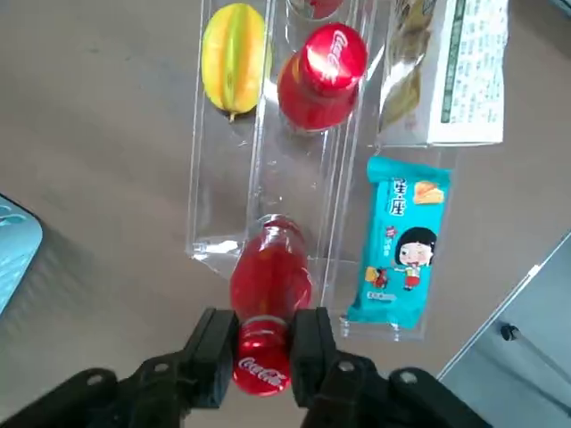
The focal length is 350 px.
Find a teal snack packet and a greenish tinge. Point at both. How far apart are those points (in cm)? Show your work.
Teal snack packet: pixel (400, 241), depth ≈ 23.5 cm
Greenish tinge: pixel (234, 56), depth ≈ 32.4 cm
Gap across the image ≈ 21.1 cm
Depth gap = 32.4 - 23.5 = 8.9 cm
Distance = √(gap across the image² + depth gap²) = √(21.1² + 8.9²) = 22.9 cm
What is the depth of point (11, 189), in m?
0.411
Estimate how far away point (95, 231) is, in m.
0.422
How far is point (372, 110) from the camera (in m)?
0.399
